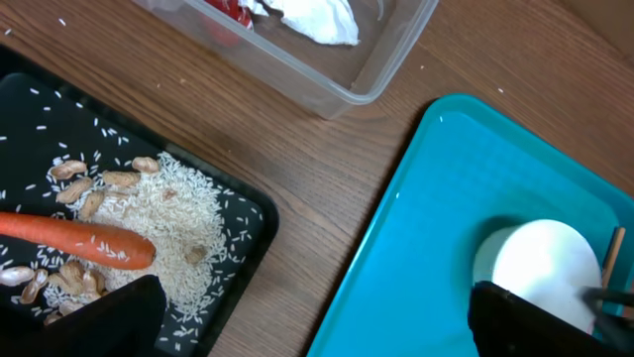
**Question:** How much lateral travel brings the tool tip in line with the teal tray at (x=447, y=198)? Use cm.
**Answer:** 13.7 cm to the right

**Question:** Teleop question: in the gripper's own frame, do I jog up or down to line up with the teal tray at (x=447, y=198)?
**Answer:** Down

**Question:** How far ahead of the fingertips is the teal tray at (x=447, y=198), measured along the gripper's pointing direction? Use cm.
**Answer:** 22.6 cm

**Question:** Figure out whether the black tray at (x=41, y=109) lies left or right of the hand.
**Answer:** Left

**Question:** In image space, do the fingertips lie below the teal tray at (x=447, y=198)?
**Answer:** Yes

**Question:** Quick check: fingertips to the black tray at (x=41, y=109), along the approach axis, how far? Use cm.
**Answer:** 19.7 cm

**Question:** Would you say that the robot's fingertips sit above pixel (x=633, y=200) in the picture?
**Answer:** No

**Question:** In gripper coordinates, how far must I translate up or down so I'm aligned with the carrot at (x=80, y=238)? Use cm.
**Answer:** 8.0 cm down

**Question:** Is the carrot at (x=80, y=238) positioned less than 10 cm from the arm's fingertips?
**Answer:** No

